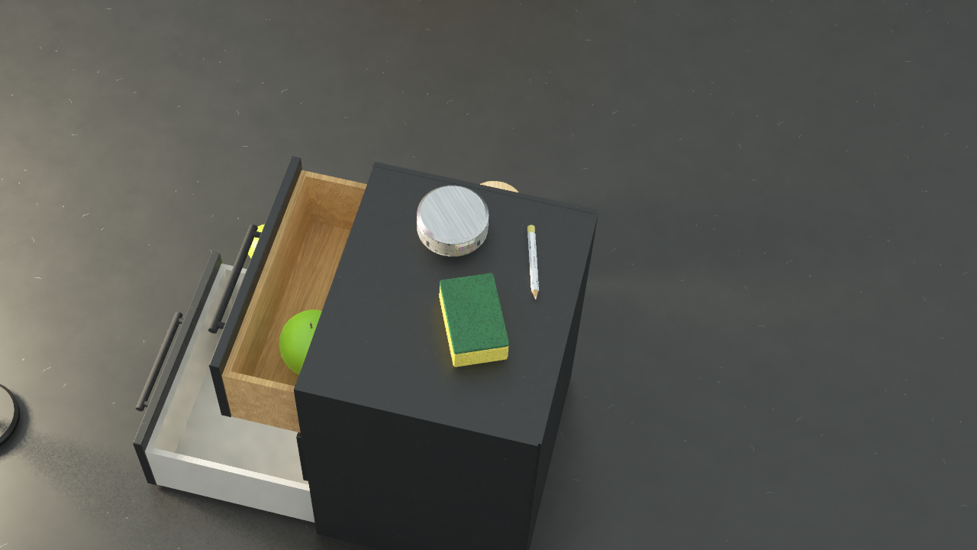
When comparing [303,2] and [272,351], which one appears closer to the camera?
[272,351]

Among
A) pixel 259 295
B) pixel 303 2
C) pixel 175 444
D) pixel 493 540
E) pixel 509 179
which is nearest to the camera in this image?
pixel 259 295

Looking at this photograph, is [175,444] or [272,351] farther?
[175,444]

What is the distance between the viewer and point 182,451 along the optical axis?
204.8cm

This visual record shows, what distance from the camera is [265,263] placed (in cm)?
178.2

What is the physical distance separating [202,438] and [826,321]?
0.925 meters

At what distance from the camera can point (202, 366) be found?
208.9cm

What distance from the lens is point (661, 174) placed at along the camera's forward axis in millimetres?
2346

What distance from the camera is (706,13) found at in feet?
8.319

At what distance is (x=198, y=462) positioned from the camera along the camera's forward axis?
6.339ft

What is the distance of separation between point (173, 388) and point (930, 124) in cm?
128.3

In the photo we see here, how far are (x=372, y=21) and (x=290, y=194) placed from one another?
0.746 m

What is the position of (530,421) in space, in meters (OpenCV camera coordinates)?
(0.047, 0.162, 1.645)

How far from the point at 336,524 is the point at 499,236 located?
466 millimetres

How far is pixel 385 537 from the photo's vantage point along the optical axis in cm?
195.1

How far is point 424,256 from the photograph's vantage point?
175.8 centimetres

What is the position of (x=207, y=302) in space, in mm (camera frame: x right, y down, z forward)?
(-390, 38, 2064)

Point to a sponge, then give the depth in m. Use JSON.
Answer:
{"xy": [473, 320], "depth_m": 1.671}
